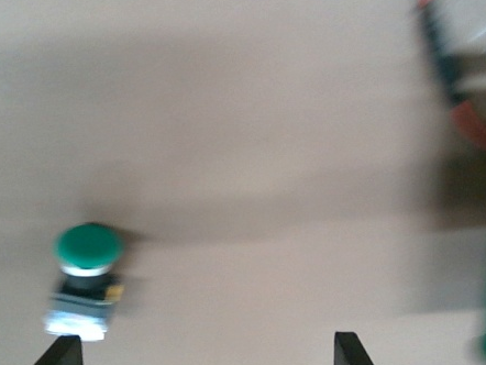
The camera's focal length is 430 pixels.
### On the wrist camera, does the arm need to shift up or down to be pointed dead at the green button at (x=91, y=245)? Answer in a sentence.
Head up to aim at the green button at (x=91, y=245).

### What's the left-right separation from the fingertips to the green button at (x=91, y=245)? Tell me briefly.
Just about 8.2cm to the left.

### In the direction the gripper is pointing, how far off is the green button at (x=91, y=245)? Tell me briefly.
10.7cm forward.

